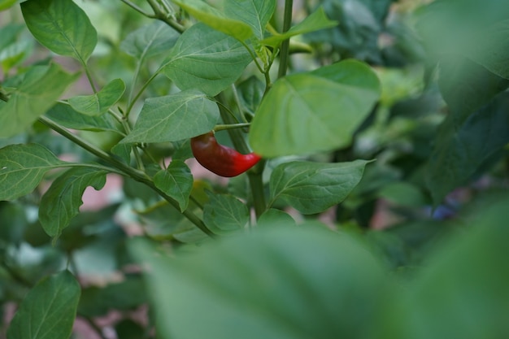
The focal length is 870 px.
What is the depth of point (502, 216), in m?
0.380
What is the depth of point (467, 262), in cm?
37.8
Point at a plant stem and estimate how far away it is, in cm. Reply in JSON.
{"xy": [122, 168], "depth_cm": 63.9}
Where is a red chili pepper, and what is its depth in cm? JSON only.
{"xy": [221, 156], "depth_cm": 61.9}
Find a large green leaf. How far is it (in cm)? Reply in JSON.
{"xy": [315, 110], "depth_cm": 46.7}
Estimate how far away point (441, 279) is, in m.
0.381
